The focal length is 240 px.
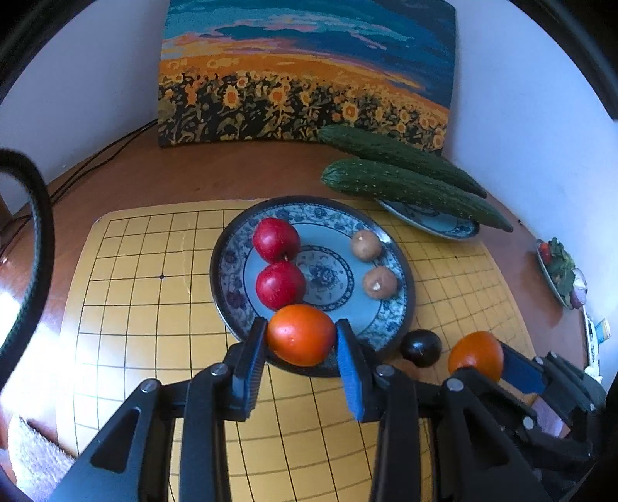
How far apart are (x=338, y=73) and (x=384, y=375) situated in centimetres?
36.3

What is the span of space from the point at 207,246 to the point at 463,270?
0.254 meters

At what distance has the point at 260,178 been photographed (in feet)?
0.800

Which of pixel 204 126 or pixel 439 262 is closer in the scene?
pixel 439 262

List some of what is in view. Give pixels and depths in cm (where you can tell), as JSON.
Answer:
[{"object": "small blue-rimmed dish", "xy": [433, 226]}, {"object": "red-orange tomato-like fruit", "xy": [301, 334], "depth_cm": 10.5}]

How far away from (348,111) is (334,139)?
9.4cm

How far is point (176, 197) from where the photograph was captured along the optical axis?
0.207 metres

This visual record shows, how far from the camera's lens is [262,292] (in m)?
0.133

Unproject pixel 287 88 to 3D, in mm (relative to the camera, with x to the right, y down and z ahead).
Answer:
(-16, -237, 259)

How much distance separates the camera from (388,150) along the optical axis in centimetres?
25.4

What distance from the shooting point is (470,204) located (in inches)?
7.97

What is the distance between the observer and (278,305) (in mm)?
132

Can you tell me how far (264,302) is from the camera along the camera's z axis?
13.6cm

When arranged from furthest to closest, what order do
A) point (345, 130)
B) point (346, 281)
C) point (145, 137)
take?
point (145, 137) > point (345, 130) > point (346, 281)

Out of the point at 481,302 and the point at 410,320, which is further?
the point at 481,302

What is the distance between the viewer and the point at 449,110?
1.037 ft

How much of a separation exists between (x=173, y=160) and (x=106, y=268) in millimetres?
168

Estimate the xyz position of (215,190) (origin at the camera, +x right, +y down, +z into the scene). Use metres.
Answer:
(-0.085, -0.072, 0.222)
